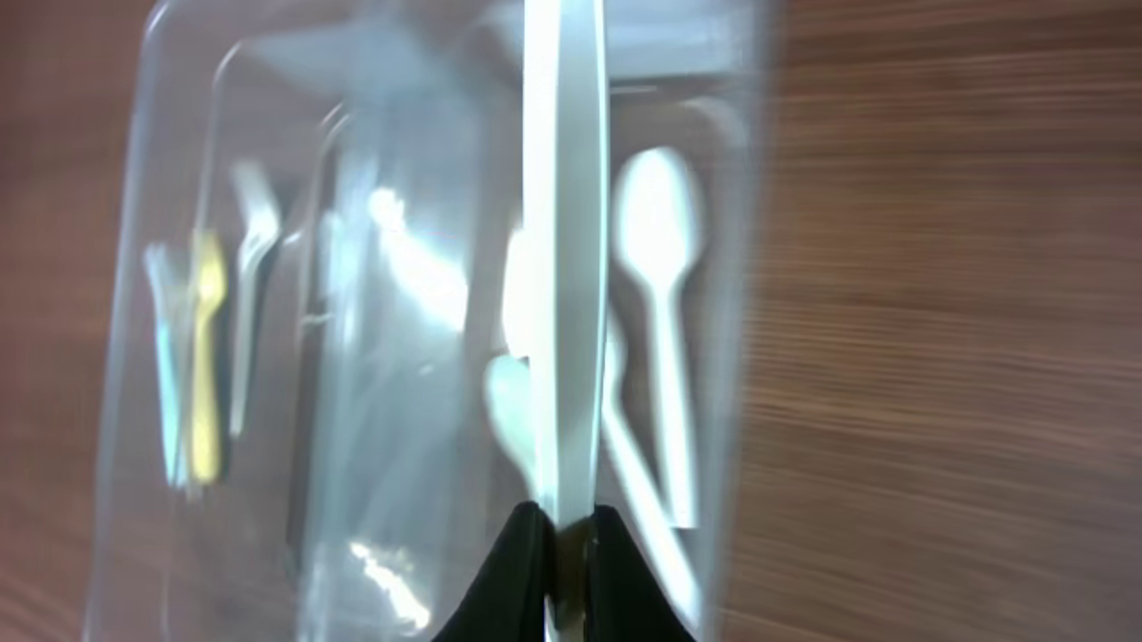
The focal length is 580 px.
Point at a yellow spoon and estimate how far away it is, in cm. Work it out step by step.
Position in the image: (207, 246)
Opposite edges: (204, 484), (211, 232)
Apparent span = sqrt((211 - 204)^2 + (484 - 232)^2) = 252 px
Actual span: about 16.1 cm
Depth = focal length * actual span / apparent span = 580 * 16.1 / 252 = 37.1 cm
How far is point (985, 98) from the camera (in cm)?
22.2
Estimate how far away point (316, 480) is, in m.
0.330
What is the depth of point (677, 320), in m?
0.260
